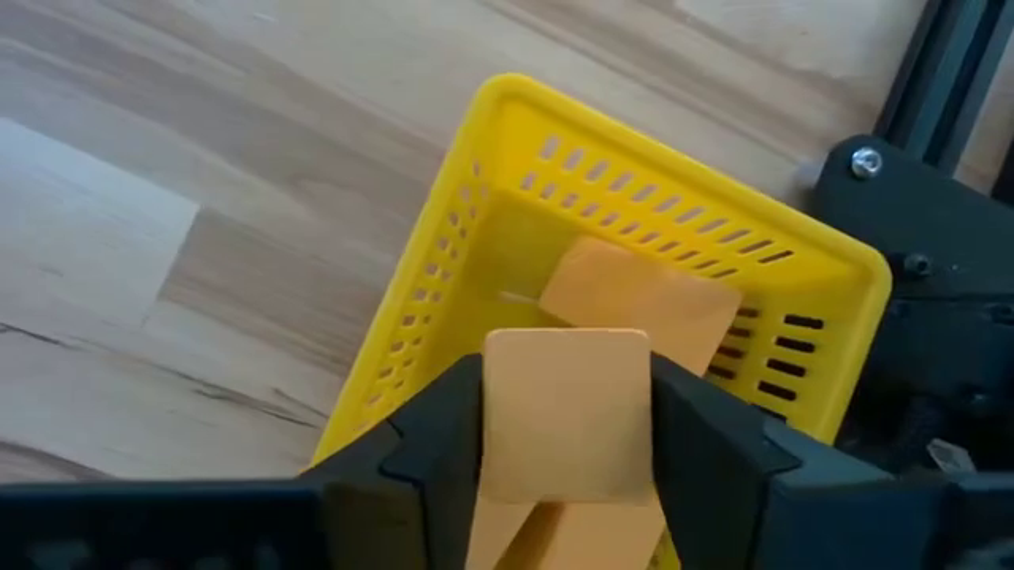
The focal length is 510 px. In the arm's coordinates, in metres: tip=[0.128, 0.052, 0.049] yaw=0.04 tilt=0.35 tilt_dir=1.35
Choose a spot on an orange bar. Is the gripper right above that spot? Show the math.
Orange bar: at (566, 415)
Spot straight below the gripper: (566, 373)
Error right in the picture ≈ -0.004 m
Error up in the picture ≈ -0.003 m
Picture right, in the arm's axes = (cos(yaw), sin(yaw)) = (cos(0.04), sin(0.04)) = (0.999, 0.040)
Picture up, in the arm's axes = (-sin(yaw), cos(yaw)) = (-0.040, 0.999)
Move = error right · picture right + error up · picture up = -0.004 · (0.999, 0.040) + (-0.003) · (-0.040, 0.999) = (-0.004, -0.003) m
Target = tip + move = (0.128, 0.052) + (-0.004, -0.003) = (0.124, 0.049) m
Distance to move = √((-0.004)² + (-0.003)²) = 0.005 m
Lined up (within 0.02 m)? 0.005 < 0.02, so yes
